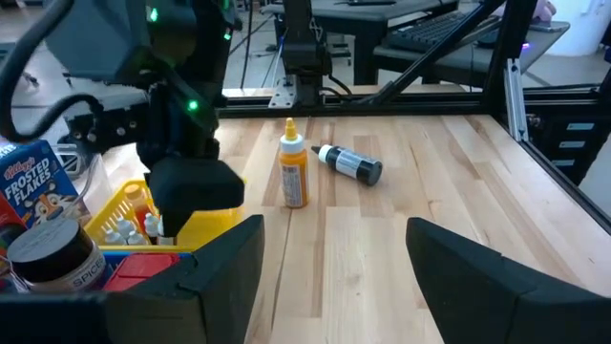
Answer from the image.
Checking alignment with the yellow tray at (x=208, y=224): does the arm go left or right?
a: right
b: left
-> b
What's the depth to the small bottle at (x=293, y=154)?
a: 57.0 cm
b: 36.3 cm
c: 89.5 cm
d: 140.5 cm
-> b
does the gripper need to shift left to line up with the small bottle at (x=293, y=154)
a: Yes
b: No
-> a
From where this photo was taken, how far away is the yellow tray?
a: 162.6 cm
b: 18.9 cm
c: 38.8 cm
d: 79.4 cm
-> c
